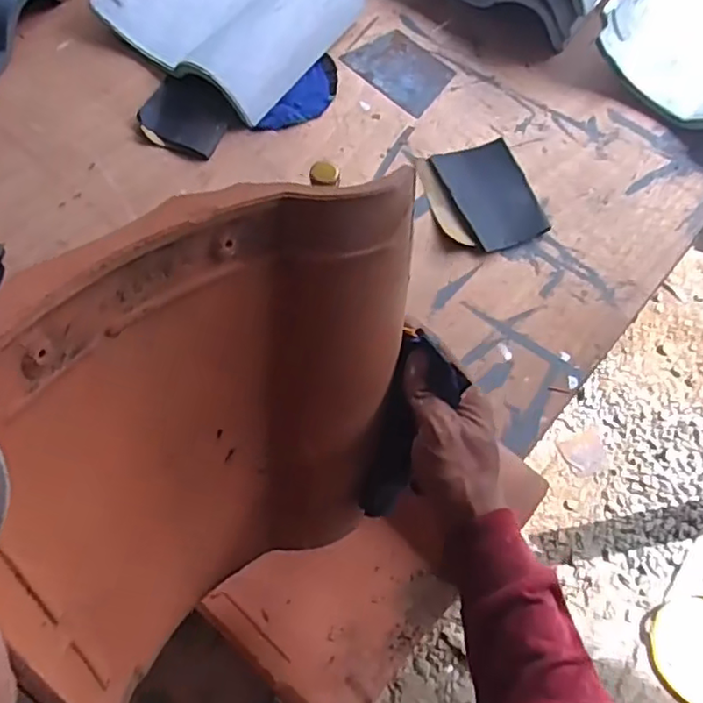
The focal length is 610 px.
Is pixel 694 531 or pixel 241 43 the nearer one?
pixel 241 43

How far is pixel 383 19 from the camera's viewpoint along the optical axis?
2.872 ft

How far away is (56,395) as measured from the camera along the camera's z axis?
0.26 m

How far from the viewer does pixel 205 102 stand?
79.2 cm

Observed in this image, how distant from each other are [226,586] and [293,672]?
90mm

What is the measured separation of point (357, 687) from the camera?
0.53 m

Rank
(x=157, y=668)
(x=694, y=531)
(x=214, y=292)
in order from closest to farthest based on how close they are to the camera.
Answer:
(x=214, y=292), (x=157, y=668), (x=694, y=531)

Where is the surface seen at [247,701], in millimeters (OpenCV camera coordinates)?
(-92, 309, 541)

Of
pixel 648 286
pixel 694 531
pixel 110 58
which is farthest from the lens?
pixel 694 531

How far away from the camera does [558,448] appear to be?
55.79 inches

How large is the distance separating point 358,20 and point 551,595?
800 mm

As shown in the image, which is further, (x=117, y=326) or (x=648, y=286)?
(x=648, y=286)

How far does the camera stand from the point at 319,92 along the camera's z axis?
0.82 metres

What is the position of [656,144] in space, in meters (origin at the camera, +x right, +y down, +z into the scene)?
(0.396, -0.269, 0.794)

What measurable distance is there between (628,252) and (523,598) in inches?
20.31

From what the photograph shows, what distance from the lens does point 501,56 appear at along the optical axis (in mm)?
855

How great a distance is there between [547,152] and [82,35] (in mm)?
661

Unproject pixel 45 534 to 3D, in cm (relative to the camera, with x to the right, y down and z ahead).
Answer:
(-13.5, 8.0, 26.9)

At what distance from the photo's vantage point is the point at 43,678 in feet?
0.87

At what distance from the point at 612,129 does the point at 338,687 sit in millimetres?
734

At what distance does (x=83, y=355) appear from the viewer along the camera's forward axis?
26.5 cm

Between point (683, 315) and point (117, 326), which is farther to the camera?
point (683, 315)

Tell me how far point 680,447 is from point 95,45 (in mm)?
1391
